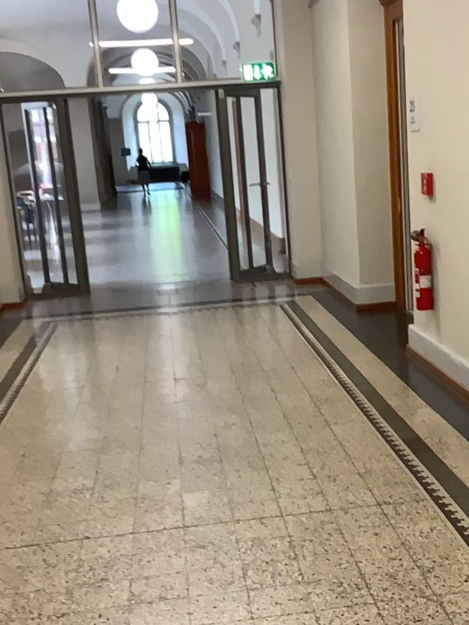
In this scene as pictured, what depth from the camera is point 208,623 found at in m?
3.00

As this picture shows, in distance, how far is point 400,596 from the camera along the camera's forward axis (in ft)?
10.0

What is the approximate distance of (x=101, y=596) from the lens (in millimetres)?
3248

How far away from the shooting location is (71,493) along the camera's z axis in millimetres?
4241

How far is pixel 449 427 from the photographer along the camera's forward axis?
475cm
